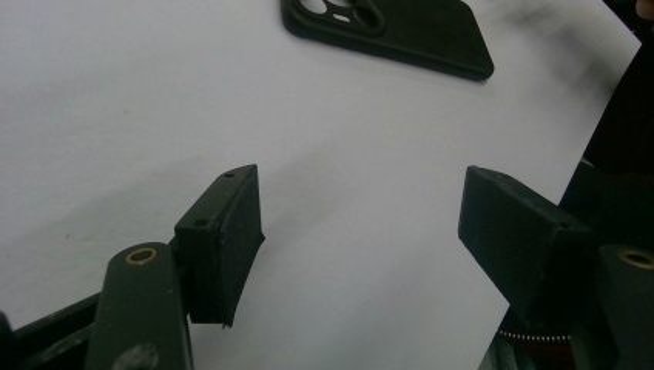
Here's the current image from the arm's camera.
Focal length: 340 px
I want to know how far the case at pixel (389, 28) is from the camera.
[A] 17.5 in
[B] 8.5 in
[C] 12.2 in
B

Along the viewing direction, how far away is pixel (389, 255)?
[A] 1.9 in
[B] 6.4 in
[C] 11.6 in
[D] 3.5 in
B

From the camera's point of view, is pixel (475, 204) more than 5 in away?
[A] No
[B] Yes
A

